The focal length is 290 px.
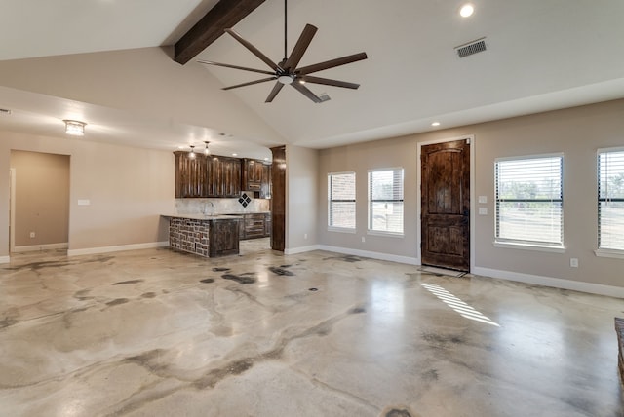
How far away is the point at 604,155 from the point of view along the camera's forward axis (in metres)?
3.92

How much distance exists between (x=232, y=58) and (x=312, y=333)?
4355 mm

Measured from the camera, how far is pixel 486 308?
3484mm

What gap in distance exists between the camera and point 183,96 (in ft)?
16.4

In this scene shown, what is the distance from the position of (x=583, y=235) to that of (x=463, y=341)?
2930mm

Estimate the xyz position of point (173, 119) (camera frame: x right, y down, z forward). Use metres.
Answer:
(-2.36, -1.51, 4.91)

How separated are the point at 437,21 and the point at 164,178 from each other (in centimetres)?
746

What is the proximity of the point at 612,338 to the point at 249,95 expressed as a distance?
6.03 meters

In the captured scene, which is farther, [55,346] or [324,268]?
[324,268]

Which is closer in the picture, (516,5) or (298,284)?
(516,5)

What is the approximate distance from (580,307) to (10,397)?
5419mm

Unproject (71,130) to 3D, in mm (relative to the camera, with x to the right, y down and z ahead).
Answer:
(-4208, -1374, 5074)

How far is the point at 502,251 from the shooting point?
4.80 m

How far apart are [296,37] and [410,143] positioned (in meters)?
3.06

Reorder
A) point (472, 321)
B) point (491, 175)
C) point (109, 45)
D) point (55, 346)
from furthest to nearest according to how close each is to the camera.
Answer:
point (491, 175)
point (109, 45)
point (472, 321)
point (55, 346)

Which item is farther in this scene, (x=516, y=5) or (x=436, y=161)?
(x=436, y=161)

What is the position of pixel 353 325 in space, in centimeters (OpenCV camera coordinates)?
(43, 121, 298)

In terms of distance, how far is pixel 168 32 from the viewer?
4.24m

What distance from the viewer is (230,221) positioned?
6.73 meters

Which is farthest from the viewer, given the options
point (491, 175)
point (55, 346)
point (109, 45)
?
point (491, 175)

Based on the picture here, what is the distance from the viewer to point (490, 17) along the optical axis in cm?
305

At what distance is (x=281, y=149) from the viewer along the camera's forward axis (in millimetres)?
7078

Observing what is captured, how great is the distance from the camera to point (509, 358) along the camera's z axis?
93.7 inches
